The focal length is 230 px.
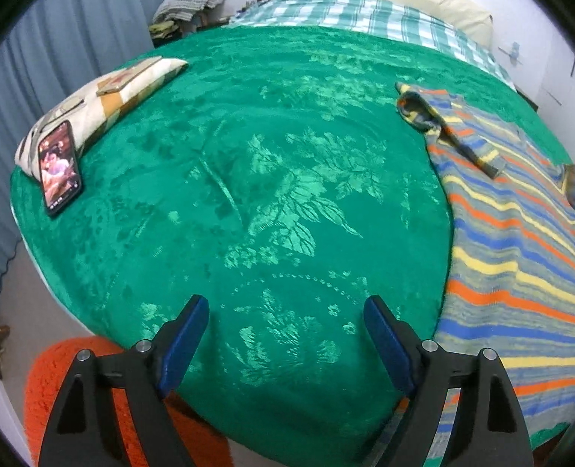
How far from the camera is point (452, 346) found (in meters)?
0.105

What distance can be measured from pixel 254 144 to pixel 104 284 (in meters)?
0.182

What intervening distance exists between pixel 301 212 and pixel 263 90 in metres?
0.211

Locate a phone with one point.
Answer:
(60,167)

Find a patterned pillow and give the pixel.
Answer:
(100, 98)

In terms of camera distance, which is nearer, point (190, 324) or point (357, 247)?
point (190, 324)

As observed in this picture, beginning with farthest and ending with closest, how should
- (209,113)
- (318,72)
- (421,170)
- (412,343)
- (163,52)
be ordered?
(163,52), (318,72), (209,113), (421,170), (412,343)

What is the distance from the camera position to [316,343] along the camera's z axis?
0.120 m

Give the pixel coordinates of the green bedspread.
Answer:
(273, 182)

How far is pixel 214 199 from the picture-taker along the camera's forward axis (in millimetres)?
173

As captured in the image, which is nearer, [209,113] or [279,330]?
[279,330]

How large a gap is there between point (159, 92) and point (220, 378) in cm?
43.9

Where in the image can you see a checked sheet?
(363, 12)

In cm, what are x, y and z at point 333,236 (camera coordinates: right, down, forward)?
(3.1, 0.2, 15.4)

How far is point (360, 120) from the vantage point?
0.224 metres

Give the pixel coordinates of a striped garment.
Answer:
[513, 242]

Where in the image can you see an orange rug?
(42, 393)

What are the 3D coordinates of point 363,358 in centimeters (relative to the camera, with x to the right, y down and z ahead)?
(4.4, 7.2, 11.4)

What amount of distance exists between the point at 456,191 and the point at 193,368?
24.2 cm

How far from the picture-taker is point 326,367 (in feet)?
0.370

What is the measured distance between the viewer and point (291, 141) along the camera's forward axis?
203 mm

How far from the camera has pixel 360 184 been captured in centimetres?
17.6

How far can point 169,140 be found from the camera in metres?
0.220
